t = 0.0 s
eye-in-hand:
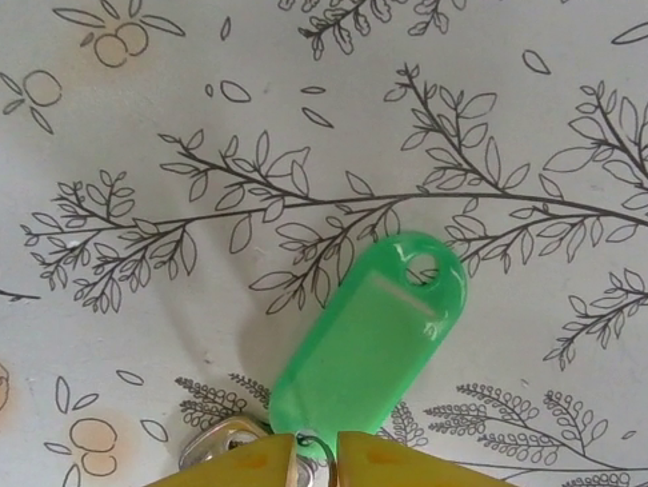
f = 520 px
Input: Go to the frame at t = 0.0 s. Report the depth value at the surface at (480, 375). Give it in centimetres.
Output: 10.2 centimetres.
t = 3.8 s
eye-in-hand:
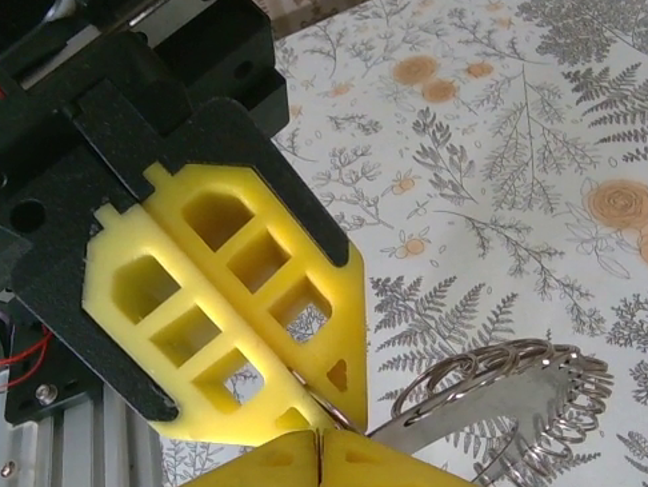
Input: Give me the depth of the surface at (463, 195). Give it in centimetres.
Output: 36.6 centimetres.
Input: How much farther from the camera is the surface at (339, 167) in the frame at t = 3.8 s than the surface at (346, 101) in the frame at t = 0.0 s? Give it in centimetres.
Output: 33.0 centimetres.
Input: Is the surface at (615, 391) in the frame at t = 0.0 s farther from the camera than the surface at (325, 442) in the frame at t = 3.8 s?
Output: Yes.
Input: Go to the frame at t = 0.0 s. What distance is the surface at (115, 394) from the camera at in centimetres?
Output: 9.7 centimetres.
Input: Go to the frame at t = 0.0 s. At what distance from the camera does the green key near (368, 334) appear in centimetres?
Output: 9.6 centimetres.
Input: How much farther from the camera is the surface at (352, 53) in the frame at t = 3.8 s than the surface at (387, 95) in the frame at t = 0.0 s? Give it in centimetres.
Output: 42.2 centimetres.
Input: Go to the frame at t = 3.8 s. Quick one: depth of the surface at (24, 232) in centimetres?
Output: 9.0 centimetres.
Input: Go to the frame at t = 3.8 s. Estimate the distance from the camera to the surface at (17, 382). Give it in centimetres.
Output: 35.3 centimetres.
